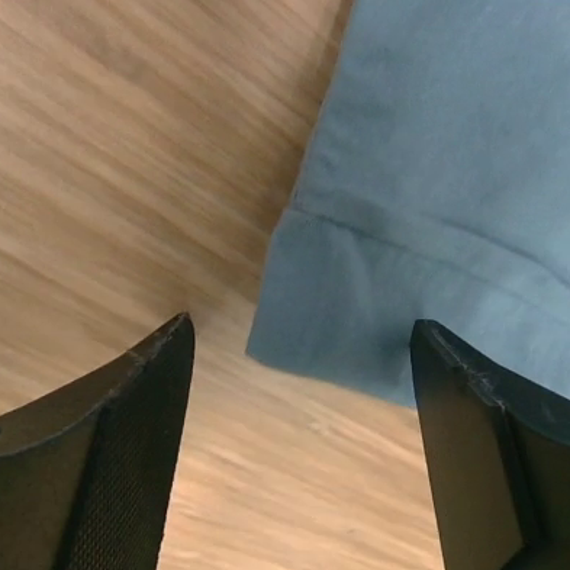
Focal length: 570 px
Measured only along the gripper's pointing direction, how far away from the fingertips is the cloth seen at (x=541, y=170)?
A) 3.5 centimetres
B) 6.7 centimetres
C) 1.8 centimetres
A
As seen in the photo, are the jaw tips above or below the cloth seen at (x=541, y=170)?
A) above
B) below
B
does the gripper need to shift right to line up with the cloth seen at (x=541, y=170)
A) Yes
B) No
A
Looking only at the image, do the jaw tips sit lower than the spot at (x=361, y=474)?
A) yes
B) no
B
